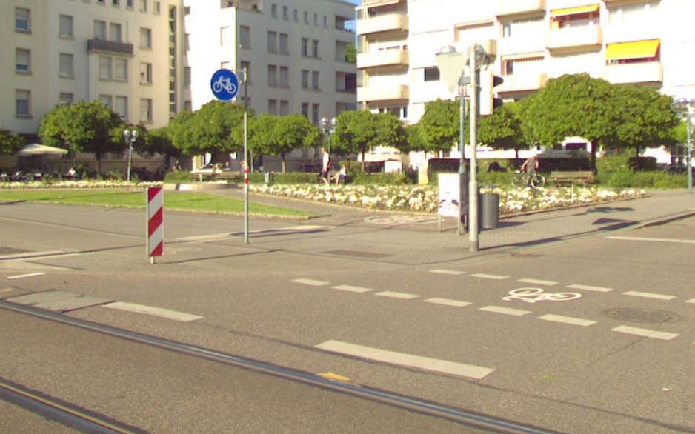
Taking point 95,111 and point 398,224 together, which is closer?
point 398,224

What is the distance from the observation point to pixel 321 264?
11.2 meters

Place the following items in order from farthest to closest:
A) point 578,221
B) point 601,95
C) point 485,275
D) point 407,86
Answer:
1. point 407,86
2. point 601,95
3. point 578,221
4. point 485,275

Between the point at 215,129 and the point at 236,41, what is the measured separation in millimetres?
19116

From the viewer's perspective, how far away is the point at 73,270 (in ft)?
34.8

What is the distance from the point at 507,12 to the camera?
2087 inches

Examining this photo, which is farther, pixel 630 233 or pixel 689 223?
pixel 689 223

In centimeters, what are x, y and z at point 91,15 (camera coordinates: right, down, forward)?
(-2260, -1719, 6322)

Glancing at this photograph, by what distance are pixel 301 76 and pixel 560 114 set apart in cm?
4392

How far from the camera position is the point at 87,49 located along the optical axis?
207 feet

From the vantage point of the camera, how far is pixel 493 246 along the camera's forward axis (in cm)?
1422

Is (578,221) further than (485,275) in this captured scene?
Yes

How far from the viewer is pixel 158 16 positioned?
226ft

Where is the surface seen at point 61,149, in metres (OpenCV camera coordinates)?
(-24.58, -5.62, 62.43)

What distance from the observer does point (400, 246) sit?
1394cm

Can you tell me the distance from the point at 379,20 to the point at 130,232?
159 feet

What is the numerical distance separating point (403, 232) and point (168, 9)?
59.7 meters

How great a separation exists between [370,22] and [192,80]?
2010 centimetres

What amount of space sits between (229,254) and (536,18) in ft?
149

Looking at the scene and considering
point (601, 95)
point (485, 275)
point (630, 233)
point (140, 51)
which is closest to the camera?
point (485, 275)

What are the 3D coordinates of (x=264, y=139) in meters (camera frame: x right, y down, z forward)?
(-5.49, -4.94, 47.82)

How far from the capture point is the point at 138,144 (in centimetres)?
5752

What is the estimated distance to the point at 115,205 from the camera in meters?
26.8
